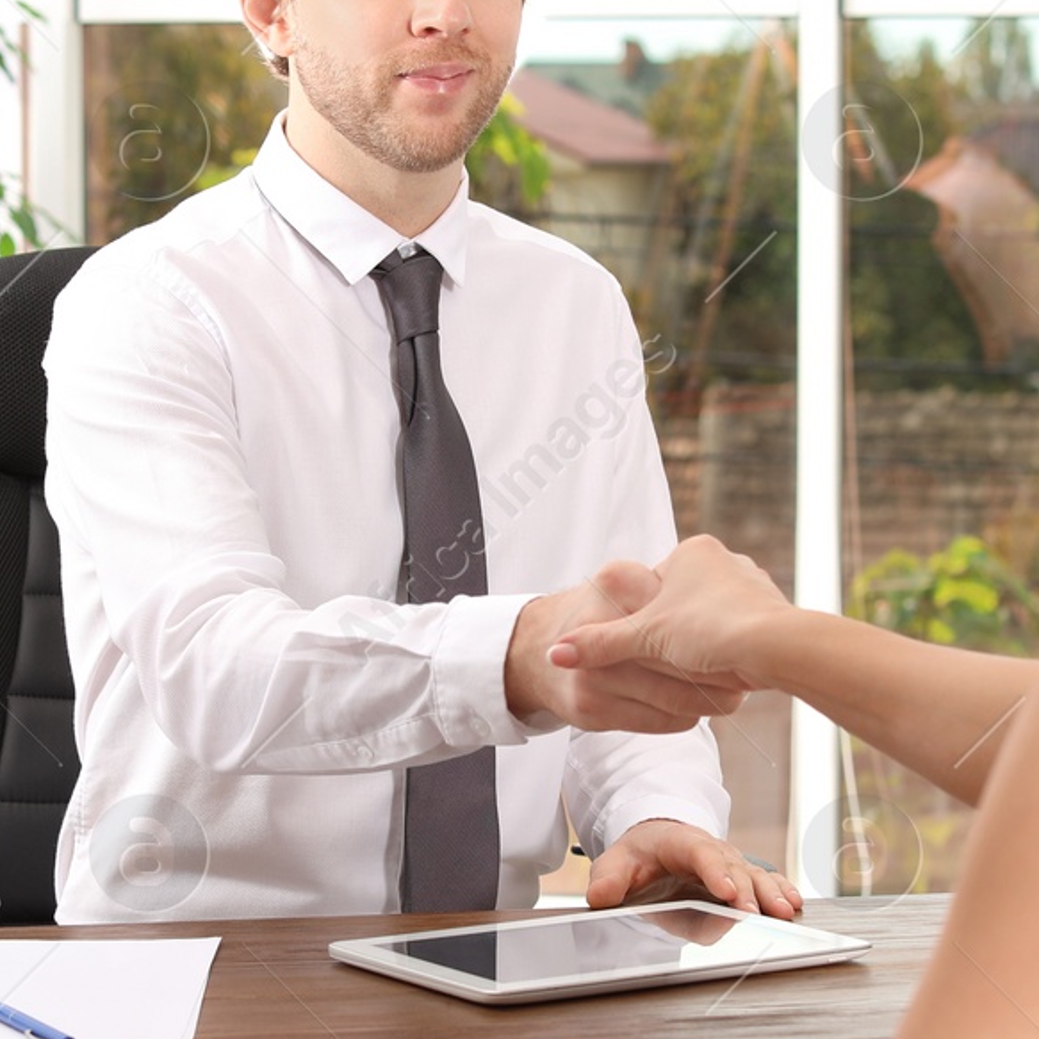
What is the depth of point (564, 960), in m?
1.458
